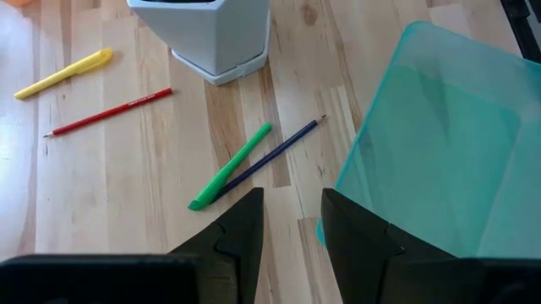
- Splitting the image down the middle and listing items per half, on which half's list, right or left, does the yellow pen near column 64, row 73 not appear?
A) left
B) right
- B)
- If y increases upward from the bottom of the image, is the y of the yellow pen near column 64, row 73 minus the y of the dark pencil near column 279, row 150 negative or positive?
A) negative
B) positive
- B)
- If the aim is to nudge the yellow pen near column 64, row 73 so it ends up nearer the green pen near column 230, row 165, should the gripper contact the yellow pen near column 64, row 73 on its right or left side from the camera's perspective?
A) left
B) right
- A)
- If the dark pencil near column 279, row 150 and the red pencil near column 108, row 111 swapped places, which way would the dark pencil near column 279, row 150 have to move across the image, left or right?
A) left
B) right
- A)
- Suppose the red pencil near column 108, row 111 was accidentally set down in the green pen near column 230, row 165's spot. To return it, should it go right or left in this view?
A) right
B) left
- B)
